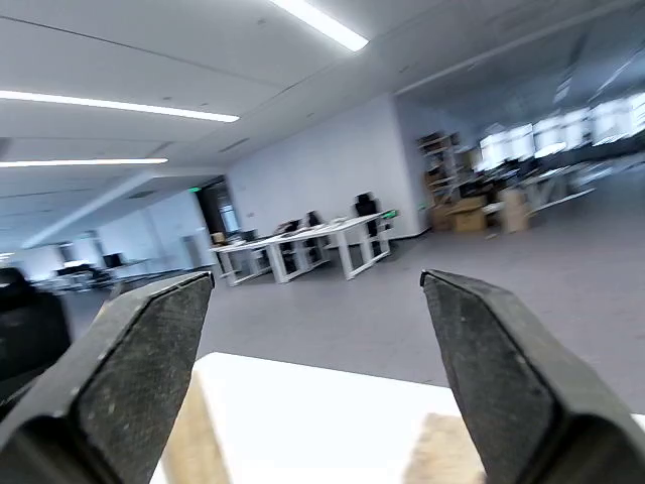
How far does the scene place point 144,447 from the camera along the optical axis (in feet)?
0.210

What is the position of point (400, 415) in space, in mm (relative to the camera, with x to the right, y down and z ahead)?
(117, 220, 438)

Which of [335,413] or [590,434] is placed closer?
[590,434]

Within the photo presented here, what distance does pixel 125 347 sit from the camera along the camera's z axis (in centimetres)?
6.0

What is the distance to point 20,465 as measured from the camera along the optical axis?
0.141 feet

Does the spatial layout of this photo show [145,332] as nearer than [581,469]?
No

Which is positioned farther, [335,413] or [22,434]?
[335,413]

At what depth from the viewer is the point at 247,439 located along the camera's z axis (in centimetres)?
47.3

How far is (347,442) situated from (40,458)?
43.7 centimetres

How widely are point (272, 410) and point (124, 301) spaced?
51.7 centimetres

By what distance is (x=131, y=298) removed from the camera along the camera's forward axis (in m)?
0.070

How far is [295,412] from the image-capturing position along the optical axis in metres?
0.505

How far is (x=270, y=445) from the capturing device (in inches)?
17.66

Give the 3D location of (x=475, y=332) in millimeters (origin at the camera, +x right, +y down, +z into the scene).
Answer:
(36, 16, 70)

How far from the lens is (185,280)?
0.085m

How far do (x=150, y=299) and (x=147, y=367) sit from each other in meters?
0.015

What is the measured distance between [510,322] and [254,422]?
53.1cm

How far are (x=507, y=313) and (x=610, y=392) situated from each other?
2.1 centimetres

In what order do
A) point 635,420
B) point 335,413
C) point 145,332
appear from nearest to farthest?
point 635,420 < point 145,332 < point 335,413

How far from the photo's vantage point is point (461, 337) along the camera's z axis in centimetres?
7.7

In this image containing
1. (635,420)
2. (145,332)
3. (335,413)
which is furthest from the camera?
(335,413)

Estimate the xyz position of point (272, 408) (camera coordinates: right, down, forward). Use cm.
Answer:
(-8.0, 25.4, 52.9)
